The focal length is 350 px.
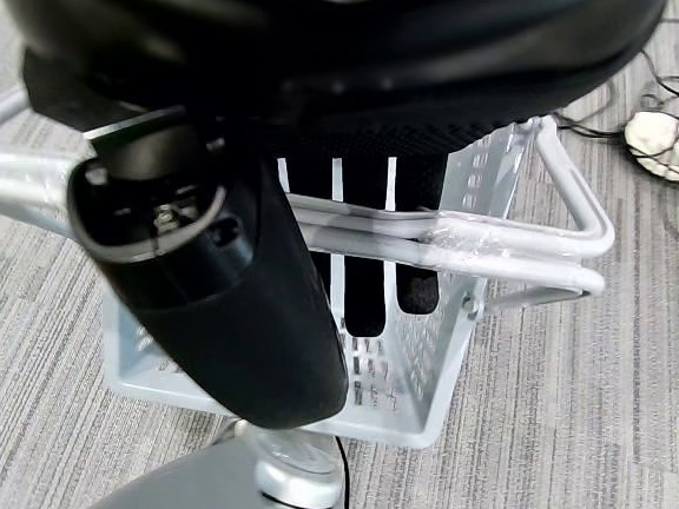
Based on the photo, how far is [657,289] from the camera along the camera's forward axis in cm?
68.2

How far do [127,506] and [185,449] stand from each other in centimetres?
48.2

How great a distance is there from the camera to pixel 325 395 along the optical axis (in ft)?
0.295

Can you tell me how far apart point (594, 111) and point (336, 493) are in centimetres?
95.0

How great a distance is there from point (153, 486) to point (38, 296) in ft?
2.174

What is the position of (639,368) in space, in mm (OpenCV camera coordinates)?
(533, 202, 628)

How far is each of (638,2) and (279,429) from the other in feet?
0.362

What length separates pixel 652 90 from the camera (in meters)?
0.851

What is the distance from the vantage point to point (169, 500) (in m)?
0.186

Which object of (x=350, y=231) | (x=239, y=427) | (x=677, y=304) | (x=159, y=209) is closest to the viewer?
(x=159, y=209)

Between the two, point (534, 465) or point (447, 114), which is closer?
point (447, 114)

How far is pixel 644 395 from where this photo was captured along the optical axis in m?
0.612

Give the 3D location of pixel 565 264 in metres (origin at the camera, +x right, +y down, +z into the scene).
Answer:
(0.065, 0.003, 0.103)

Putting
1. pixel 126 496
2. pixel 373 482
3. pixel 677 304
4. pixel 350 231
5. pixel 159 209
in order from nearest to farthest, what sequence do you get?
pixel 159 209, pixel 350 231, pixel 126 496, pixel 373 482, pixel 677 304

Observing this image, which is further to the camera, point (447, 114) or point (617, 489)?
point (617, 489)

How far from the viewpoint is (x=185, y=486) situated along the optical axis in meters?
0.207

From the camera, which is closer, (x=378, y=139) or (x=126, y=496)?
(x=378, y=139)

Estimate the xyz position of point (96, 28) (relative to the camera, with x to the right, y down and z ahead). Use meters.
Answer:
(-0.029, -0.027, 0.044)

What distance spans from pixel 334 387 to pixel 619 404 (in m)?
0.739

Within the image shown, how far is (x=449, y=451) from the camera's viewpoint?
0.573 meters

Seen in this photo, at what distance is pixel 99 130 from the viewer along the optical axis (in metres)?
0.054

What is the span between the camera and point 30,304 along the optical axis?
65.4cm

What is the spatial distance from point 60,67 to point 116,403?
70.3 centimetres
